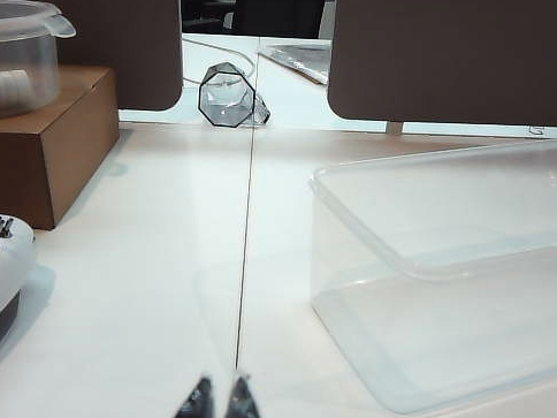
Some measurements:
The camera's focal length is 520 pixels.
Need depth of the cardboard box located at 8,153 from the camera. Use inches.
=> Approximately 18.2in.
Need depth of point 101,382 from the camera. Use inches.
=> Approximately 12.7in.
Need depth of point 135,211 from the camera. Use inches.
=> Approximately 20.1in.
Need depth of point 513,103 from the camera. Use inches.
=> Approximately 27.8in.
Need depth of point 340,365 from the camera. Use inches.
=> Approximately 13.6in.
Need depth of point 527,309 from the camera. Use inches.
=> Approximately 15.1in.
